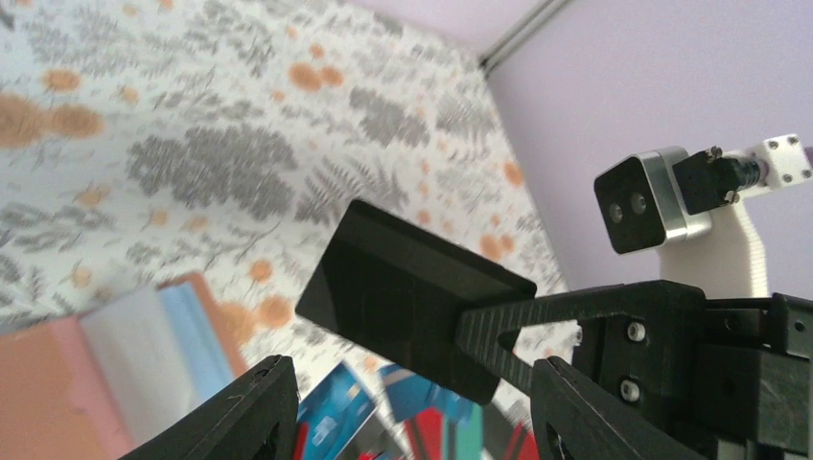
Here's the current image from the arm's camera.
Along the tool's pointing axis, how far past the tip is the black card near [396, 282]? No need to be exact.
7 cm

